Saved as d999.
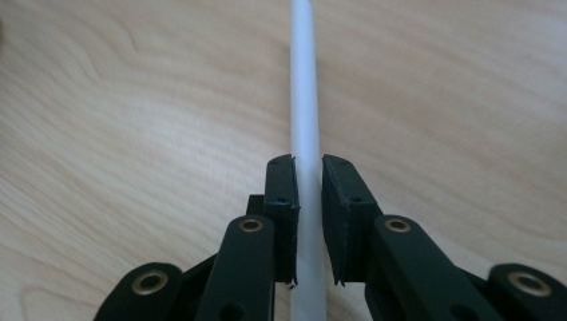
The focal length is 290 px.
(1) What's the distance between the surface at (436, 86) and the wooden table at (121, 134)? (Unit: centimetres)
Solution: Roughly 16.3 centimeters.
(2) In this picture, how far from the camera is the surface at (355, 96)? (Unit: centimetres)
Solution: Looks like 14.9 centimeters.
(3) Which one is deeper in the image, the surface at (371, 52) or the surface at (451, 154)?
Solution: I think the surface at (371, 52).
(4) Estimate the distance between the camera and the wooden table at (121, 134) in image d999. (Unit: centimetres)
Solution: 14.5 centimeters.
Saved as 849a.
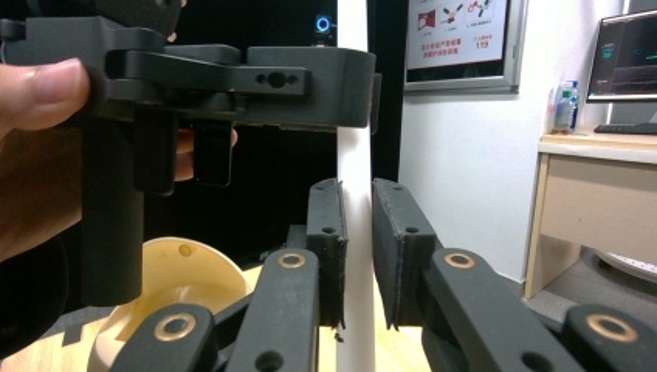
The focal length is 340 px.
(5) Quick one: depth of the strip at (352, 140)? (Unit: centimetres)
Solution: It's about 11.1 centimeters away.
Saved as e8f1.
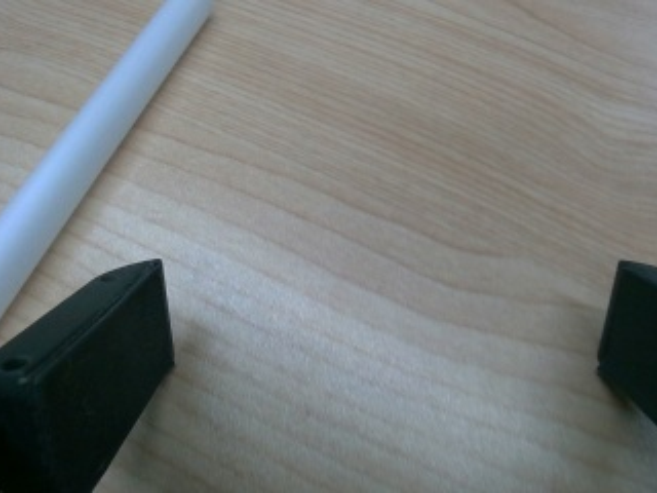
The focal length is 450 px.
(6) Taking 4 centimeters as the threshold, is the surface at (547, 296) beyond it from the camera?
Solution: yes
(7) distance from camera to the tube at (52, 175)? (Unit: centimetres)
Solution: 11.5 centimeters.
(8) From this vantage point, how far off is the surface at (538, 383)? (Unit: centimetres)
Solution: I'd say 9.4 centimeters.
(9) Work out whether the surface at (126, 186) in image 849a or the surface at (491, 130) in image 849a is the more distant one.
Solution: The surface at (491, 130) in image 849a is the farther one.
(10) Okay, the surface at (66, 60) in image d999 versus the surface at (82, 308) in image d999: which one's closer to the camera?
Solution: the surface at (82, 308) in image d999
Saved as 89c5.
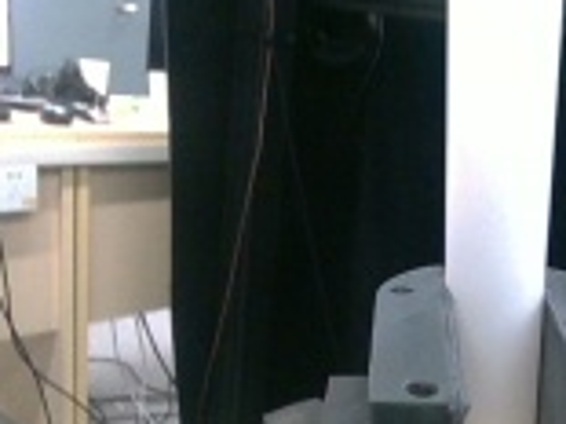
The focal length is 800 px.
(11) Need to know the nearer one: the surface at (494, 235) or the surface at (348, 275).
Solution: Closer: the surface at (494, 235)
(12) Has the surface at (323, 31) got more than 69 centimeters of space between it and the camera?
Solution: yes
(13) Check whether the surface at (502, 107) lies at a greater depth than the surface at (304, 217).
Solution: no
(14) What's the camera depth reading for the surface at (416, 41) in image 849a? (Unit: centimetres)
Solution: The camera is 176.4 centimeters from the surface at (416, 41) in image 849a.
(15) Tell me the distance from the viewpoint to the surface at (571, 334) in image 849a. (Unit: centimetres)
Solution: 5.4 centimeters from the camera.
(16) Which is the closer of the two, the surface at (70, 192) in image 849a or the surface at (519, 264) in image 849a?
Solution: The closer one is the surface at (70, 192) in image 849a.
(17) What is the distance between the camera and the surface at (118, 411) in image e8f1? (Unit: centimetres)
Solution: Its depth is about 7.1 centimeters.
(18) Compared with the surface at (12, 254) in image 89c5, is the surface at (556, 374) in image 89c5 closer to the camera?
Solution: yes
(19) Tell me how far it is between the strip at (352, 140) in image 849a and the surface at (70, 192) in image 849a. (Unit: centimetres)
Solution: Best guess: 15.9 centimeters.
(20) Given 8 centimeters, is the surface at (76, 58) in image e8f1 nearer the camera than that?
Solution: no
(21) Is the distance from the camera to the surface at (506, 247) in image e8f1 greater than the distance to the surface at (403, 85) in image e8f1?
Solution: no
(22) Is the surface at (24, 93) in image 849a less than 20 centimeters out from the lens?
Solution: yes
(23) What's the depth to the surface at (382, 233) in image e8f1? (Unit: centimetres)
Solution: Depth: 11.2 centimeters.
